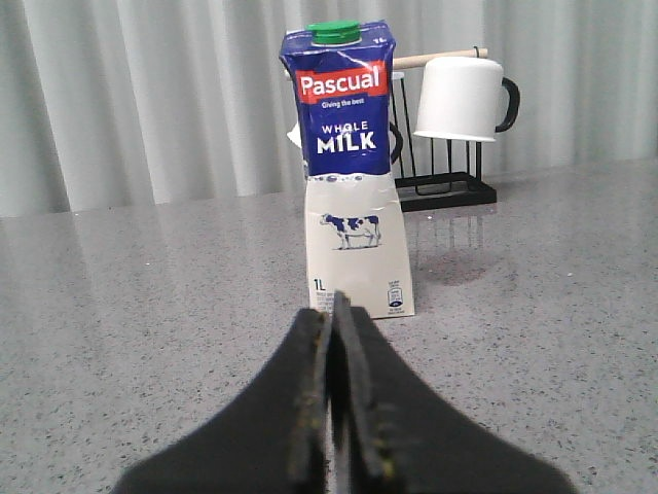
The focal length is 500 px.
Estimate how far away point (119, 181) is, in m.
0.802
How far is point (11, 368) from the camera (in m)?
0.347
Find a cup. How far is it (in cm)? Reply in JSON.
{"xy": [460, 93], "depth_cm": 55.3}
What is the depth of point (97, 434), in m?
0.272
